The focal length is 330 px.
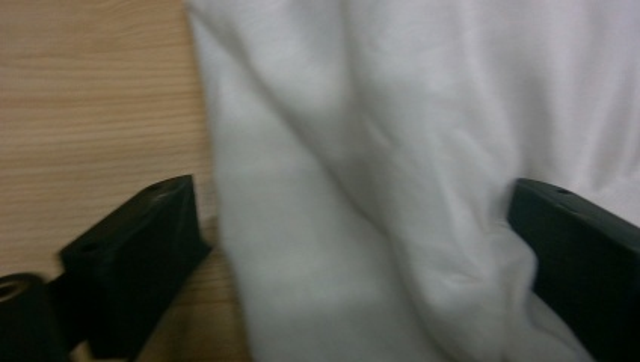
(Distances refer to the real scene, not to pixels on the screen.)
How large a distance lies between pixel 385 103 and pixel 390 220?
42 millimetres

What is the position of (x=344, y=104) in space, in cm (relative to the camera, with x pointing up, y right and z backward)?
(2.9, 0.9, -12.2)

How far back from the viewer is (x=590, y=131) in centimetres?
12.7

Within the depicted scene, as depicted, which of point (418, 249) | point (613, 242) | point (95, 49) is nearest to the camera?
point (613, 242)

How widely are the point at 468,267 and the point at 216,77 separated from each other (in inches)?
4.33

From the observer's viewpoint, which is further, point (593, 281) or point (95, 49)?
point (95, 49)

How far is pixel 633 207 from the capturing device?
10.9cm

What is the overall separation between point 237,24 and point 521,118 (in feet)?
0.389

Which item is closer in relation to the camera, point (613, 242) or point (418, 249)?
point (613, 242)

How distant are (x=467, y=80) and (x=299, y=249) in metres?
0.090

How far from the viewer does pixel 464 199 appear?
0.355 feet

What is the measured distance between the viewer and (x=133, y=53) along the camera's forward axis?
139 mm

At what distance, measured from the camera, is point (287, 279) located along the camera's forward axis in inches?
3.90

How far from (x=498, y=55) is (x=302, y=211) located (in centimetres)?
10.1

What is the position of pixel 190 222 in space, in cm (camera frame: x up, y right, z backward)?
(-1.1, -3.5, -9.0)

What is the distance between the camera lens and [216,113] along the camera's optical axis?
0.393 feet

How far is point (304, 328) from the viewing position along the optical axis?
0.094 metres

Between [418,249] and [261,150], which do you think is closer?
[418,249]

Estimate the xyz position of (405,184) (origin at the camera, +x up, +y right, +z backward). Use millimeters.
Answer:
(-1, 27, -104)

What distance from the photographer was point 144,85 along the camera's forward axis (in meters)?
0.133

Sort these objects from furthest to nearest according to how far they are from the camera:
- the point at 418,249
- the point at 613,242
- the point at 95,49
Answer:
the point at 95,49 > the point at 418,249 > the point at 613,242

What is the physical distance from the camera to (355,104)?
0.121 metres
